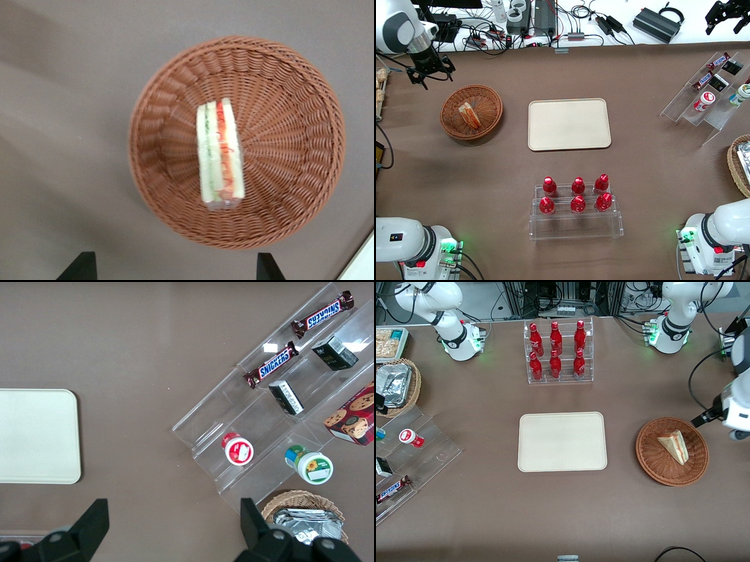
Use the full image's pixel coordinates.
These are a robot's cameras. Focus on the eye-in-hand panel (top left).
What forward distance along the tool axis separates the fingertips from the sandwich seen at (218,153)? 17.7 centimetres
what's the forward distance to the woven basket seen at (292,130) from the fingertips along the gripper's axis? 24.7 centimetres
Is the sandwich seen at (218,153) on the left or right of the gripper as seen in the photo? Right
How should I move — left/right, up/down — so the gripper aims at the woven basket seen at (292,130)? Right: 15.0 centimetres, up: 6.8 centimetres
